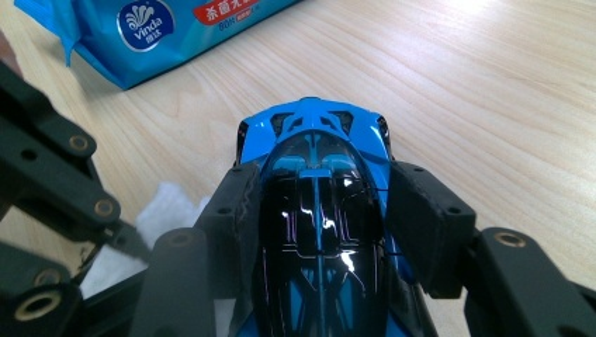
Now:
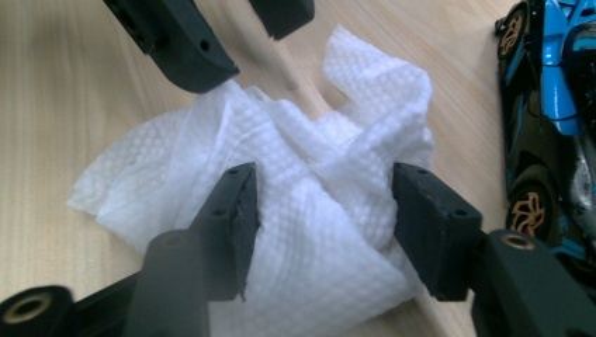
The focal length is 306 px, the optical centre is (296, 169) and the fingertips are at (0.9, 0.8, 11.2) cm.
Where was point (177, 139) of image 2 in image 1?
out of view
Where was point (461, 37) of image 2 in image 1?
[220, 153]
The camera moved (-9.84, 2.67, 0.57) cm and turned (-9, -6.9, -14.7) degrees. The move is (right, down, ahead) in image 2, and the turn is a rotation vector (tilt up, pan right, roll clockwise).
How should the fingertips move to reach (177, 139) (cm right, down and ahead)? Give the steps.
In image 1: out of view, so can't triangulate
Estimated depth ≈ 10.4 cm
Right of the camera = (x - centre x) · depth / focal length = (177 - 296) · 10.4 / 306 = -4.0 cm
Down from the camera = (y - centre y) · depth / focal length = (139 - 169) · 10.4 / 306 = -1.0 cm
From the fingertips = (right, down, depth) - fingertips = (-4.0, -1.0, 10.4) - (0.9, 0.8, 11.2) = (-4.9, -1.8, -0.8) cm
If I closed now, would that point be between the fingertips? no
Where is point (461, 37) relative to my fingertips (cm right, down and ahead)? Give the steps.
In image 1: (220, 153)
Lens distortion: small
With the camera's turn undone = (220, 153) rotated by (9, 6.9, 14.7) degrees = (269, 91)
Shift in x = 269 - 461 = -192 px
Pixels from centre = 269 - 296 = -27 px
Depth = (focal length · move right - pixels from centre · move ahead) / shift = (306 · (-9.84) - (-27) · 0.57) / (-192) = (-3011.04 - (-15.39)) / (-192) = -2995.65 / (-192) = 15.6 cm
Right of the camera = (x - centre x) · depth / focal length = (461 - 296) · 15.6 / 306 = 8.4 cm
Down from the camera = (y - centre y) · depth / focal length = (37 - 169) · 15.6 / 306 = -6.7 cm
From the fingertips = (right, down, depth) - fingertips = (8.4, -6.7, 15.6) - (0.9, 0.8, 11.2) = (7.5, -7.5, 4.4) cm
If I closed now, would that point be between the fingertips? no
